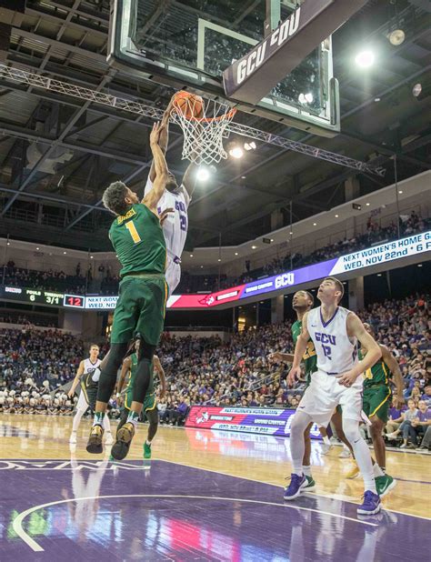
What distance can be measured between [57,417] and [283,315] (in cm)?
1399

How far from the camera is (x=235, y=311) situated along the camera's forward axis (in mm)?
34656

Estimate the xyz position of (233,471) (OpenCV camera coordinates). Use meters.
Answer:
(0.23, 2.45, 6.95)

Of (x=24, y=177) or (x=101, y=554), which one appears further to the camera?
(x=24, y=177)

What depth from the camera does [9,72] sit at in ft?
48.0

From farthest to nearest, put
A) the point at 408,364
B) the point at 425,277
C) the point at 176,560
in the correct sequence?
the point at 425,277 → the point at 408,364 → the point at 176,560

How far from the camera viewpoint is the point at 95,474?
19.4 feet

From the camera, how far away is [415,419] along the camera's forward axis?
1175 centimetres

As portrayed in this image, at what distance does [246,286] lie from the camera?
26906 millimetres

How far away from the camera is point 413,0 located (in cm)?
1147

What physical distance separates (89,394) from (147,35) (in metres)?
6.54

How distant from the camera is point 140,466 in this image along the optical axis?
6906 mm

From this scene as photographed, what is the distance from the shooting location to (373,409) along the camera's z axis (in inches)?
240

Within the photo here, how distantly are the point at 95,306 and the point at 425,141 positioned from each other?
1968cm

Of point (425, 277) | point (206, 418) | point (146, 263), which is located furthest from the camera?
point (425, 277)

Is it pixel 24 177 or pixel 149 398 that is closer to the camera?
pixel 149 398

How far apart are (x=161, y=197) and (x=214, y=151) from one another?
14.6 ft

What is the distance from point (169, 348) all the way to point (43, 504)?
28597mm

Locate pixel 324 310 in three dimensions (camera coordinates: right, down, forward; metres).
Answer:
(1.00, 0.27, 4.95)

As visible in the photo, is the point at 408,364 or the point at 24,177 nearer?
the point at 408,364

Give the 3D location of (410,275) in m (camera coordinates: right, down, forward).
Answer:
(8.57, -0.22, 23.73)

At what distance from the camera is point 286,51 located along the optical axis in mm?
4809

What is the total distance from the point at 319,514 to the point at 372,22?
12.4 m
